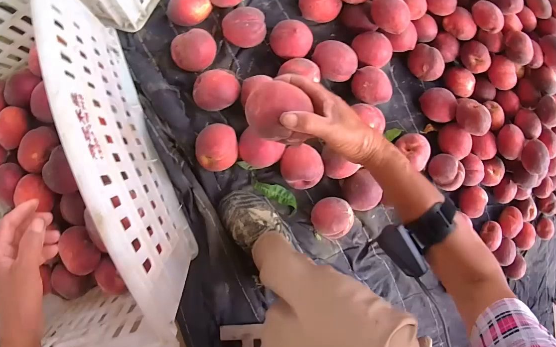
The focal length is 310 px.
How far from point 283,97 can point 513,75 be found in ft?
1.952

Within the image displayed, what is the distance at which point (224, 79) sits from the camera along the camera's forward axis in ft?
1.631

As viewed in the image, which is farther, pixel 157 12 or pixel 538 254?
pixel 538 254

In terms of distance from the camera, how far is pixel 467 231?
29.8 cm

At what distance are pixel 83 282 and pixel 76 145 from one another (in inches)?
11.96

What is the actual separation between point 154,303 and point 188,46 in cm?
41.1

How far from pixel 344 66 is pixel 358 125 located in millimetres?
238

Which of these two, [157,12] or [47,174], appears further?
[157,12]

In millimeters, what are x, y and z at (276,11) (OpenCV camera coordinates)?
(3, -329, 553)

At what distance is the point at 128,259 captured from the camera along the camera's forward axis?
10.18 inches

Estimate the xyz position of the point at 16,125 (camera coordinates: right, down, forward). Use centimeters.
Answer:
(-40.8, -9.8, 35.2)

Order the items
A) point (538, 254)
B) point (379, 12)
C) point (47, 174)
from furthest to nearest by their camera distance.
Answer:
point (538, 254) → point (379, 12) → point (47, 174)

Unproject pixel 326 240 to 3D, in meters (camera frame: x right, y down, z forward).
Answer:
(0.097, 0.130, 0.589)

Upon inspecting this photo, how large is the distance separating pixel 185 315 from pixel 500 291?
53.3cm

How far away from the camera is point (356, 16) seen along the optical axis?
1.743 ft

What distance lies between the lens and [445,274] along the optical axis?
31.4 centimetres

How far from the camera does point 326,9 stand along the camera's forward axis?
1.687ft

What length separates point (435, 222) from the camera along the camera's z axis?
0.306m

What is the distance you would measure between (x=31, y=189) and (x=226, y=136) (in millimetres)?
332

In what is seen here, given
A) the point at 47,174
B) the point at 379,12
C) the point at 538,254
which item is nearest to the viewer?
the point at 47,174

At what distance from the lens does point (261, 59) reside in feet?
1.849

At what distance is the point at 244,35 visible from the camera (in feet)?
1.659
